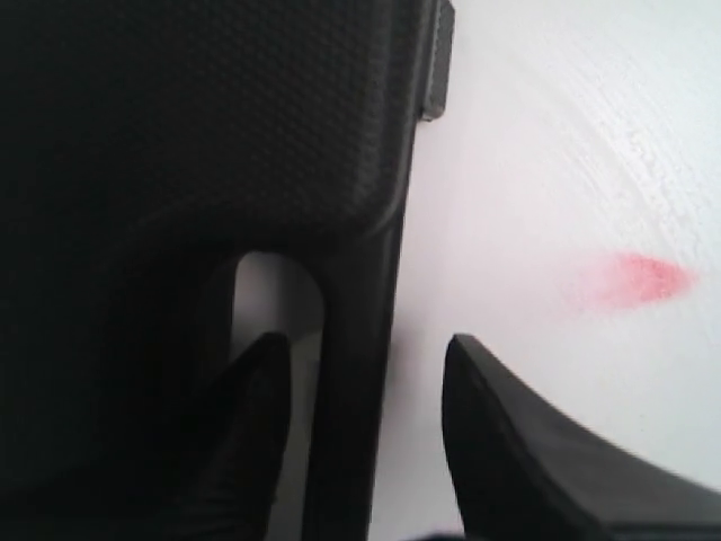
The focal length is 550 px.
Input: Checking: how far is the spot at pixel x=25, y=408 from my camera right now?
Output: 98 mm
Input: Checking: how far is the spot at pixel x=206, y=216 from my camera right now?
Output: 93 mm
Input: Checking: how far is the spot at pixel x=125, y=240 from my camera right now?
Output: 93 mm
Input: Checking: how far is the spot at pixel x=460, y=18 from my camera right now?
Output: 139 mm
